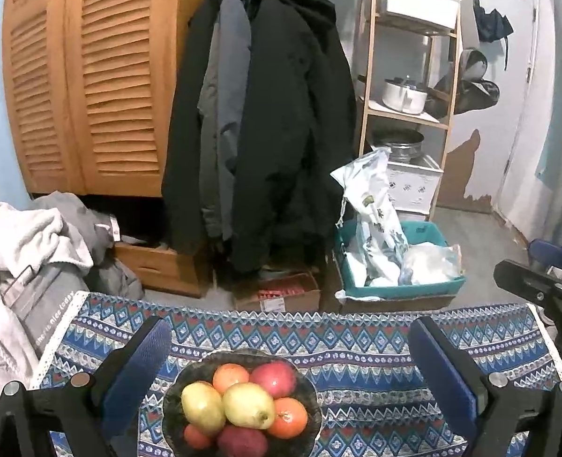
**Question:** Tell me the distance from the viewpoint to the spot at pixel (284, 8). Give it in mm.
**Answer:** 512 millimeters

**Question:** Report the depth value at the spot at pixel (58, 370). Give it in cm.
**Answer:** 37.6 centimeters

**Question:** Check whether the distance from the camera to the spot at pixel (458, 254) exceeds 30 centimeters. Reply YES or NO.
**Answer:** YES

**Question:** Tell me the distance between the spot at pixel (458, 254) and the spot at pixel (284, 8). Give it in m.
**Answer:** 0.734 meters

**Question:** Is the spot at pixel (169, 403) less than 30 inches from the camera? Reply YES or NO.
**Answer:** YES

